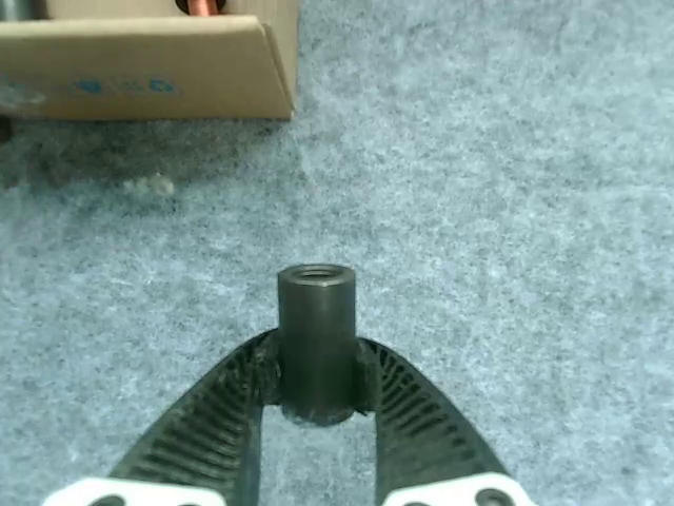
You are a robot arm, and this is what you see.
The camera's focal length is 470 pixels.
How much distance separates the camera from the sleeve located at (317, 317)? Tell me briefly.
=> Somewhere near 11.1 cm.
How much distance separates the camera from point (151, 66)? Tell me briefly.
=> Somewhere near 13.9 cm.
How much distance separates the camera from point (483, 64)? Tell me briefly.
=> Somewhere near 17.4 cm.
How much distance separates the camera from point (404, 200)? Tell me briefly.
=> Somewhere near 16.6 cm.
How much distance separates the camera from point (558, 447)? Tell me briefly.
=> Somewhere near 15.1 cm.
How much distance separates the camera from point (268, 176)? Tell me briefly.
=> Somewhere near 16.9 cm.
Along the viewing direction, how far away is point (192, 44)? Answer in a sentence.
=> The camera is 12.8 cm from point (192, 44).
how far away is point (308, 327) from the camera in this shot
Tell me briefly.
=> About 11.2 cm from the camera.
